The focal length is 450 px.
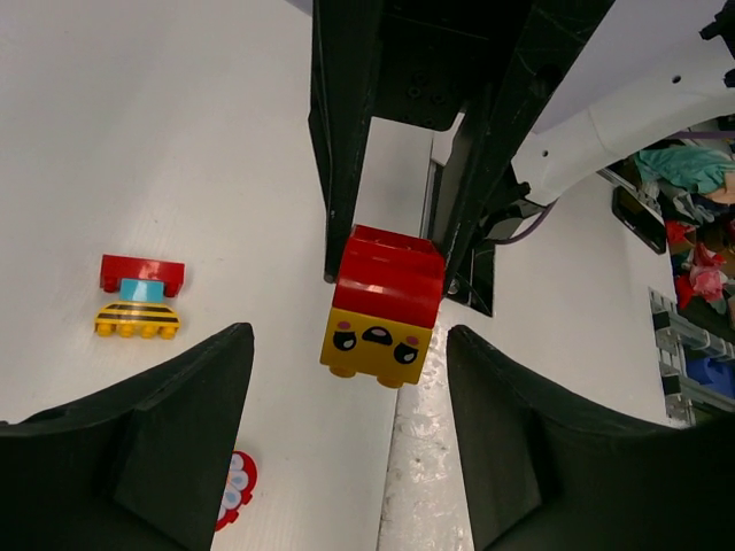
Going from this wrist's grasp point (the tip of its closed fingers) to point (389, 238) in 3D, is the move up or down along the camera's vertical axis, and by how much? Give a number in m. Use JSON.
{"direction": "up", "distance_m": 0.032}

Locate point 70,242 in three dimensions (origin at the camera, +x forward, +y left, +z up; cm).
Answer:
(37.8, 24.9, 3.4)

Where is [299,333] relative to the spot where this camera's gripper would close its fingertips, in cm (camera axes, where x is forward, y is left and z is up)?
(30.4, 5.9, -3.4)

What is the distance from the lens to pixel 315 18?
12.7 cm

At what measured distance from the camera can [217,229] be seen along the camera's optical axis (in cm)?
44.8

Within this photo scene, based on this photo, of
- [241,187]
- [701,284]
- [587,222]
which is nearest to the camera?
[241,187]

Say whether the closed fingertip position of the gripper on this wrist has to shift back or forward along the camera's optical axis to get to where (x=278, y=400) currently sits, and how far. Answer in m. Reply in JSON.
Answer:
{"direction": "forward", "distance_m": 0.271}

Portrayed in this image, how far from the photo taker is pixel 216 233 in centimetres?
44.6

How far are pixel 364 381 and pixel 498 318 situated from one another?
0.230 m

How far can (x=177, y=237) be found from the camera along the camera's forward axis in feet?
1.396

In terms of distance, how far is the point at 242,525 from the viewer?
370 mm

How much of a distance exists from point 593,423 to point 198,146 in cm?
47.9

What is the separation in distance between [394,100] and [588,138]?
0.317 metres

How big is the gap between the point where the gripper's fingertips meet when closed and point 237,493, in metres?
0.264

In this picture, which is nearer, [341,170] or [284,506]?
[341,170]

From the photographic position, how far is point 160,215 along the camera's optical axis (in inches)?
16.70

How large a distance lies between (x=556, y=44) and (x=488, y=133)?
0.029 meters

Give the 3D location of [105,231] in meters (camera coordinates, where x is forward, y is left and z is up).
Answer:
(0.395, 0.229, 0.046)

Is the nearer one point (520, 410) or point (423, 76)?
point (520, 410)

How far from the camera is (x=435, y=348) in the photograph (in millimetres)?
532

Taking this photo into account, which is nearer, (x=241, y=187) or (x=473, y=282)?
(x=241, y=187)

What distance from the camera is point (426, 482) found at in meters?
0.465

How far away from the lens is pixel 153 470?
8.0cm

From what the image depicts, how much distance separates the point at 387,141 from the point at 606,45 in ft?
1.163

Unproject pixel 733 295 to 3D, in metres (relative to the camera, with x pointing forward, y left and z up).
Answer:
(2.087, -1.743, -0.061)

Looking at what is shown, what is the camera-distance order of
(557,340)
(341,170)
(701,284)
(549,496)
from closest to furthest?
(549,496) < (341,170) < (557,340) < (701,284)

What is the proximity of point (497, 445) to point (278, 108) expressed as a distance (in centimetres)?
52.6
